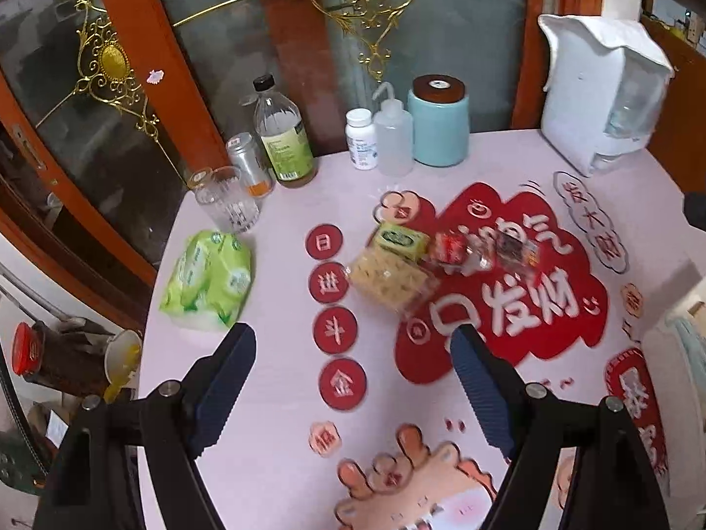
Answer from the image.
Weighing the blue jar located at x=439, y=123 against the red wrapped snack located at x=455, y=251 for camera distance, the nearer is the red wrapped snack.
From the lens, the green tissue pack located at x=209, y=279 is about 37.8cm away.
The real width of the pill bottle located at x=361, y=137 is roughly 4.8cm.
From the metal can located at x=249, y=161 to the small green box located at x=401, y=240 it is 26.7cm.
